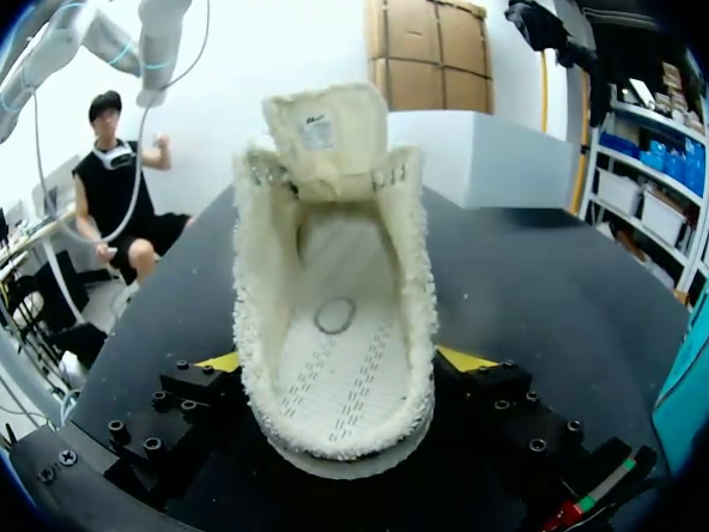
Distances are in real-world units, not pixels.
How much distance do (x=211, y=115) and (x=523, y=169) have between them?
1.544 metres

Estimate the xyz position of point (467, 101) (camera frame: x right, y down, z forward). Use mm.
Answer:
(704, -1007, 1208)

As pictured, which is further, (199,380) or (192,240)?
(192,240)

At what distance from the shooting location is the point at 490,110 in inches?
49.40

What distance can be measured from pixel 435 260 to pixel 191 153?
160.2 cm

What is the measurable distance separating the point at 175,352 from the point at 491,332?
0.196 meters

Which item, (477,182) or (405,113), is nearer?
(477,182)

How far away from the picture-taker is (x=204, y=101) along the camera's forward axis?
41.63 inches

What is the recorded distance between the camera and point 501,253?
22.4 cm

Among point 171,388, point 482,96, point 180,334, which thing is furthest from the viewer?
point 482,96

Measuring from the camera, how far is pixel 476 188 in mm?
322

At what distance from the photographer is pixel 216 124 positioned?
1.153 meters

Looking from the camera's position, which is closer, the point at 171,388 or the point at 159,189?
the point at 171,388

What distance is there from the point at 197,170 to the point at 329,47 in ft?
3.562

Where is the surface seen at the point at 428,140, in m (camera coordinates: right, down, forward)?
(0.128, -0.214, 0.386)

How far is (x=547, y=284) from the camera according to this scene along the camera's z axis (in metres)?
0.177

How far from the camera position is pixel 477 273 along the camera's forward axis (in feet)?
0.637

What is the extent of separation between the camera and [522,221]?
30.4 cm

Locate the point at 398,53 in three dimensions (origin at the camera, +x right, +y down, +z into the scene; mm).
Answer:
(251, -1171, 1022)

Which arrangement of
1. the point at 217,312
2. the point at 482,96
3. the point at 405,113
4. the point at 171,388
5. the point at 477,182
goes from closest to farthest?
1. the point at 171,388
2. the point at 217,312
3. the point at 477,182
4. the point at 405,113
5. the point at 482,96

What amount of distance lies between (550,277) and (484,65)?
1.721 meters

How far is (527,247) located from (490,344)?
16.7cm

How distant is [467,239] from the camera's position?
0.250 m
